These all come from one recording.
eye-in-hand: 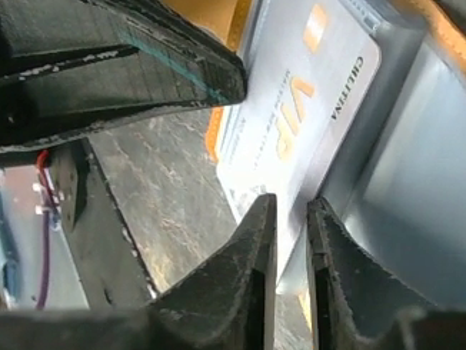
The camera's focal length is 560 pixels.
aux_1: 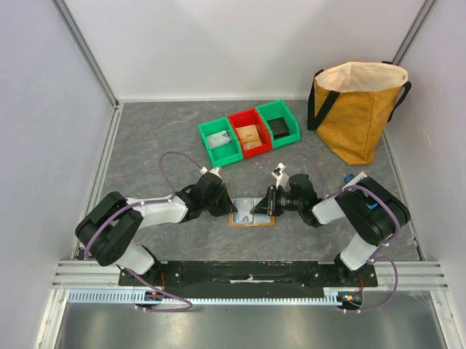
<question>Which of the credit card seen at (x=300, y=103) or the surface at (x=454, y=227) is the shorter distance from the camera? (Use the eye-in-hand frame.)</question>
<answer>The surface at (x=454, y=227).</answer>
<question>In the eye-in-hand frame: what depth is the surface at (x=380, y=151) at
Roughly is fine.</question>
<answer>131 mm.</answer>
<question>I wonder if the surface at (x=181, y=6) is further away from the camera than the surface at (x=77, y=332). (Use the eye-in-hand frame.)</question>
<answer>Yes.</answer>
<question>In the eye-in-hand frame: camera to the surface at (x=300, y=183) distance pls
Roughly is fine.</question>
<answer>150 mm.</answer>
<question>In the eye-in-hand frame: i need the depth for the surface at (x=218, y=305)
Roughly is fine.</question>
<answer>81 mm.</answer>
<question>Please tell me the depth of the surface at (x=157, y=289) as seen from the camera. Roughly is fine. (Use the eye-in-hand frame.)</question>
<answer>321 mm.</answer>
